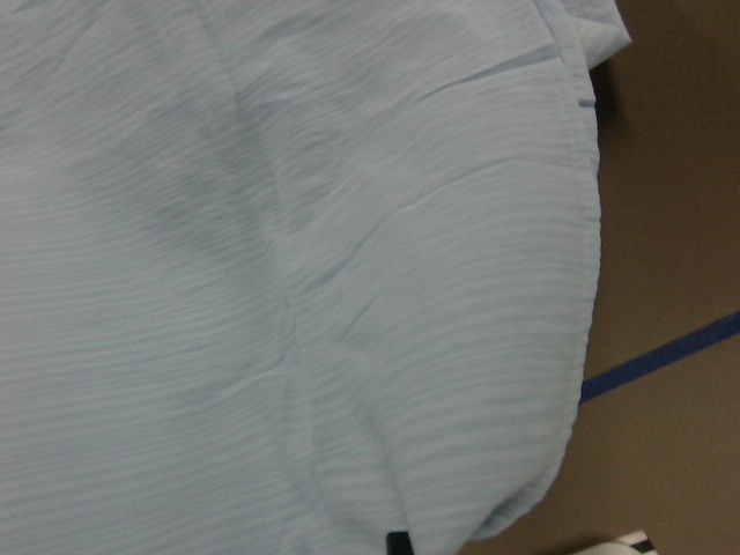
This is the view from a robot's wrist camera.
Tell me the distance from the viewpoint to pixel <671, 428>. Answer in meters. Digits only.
0.262
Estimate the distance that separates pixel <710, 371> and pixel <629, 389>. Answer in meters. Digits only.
0.037
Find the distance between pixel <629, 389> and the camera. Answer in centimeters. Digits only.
26.4
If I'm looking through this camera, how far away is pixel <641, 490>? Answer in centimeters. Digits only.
26.9
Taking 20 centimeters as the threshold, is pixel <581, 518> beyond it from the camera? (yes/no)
yes
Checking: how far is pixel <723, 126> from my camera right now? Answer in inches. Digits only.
9.6
